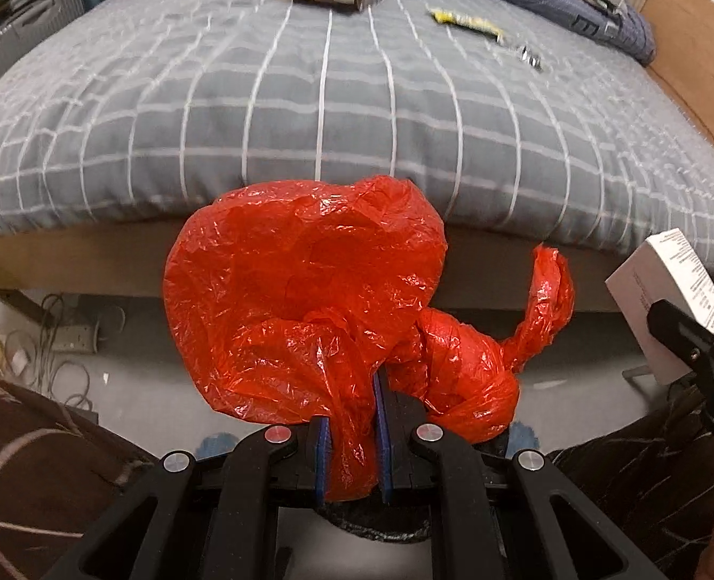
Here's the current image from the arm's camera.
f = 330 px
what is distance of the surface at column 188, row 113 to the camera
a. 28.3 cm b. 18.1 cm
b. 18.1 cm
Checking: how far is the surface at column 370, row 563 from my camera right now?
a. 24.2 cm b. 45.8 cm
b. 45.8 cm
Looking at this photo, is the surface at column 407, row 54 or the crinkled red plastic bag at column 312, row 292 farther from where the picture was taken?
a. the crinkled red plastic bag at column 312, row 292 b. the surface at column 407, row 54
b. the surface at column 407, row 54
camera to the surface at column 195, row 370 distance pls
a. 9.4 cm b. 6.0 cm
a. 9.4 cm
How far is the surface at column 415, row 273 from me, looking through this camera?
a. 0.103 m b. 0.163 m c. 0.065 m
a. 0.103 m
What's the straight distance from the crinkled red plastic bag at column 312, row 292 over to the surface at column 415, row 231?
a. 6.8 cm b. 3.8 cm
b. 3.8 cm
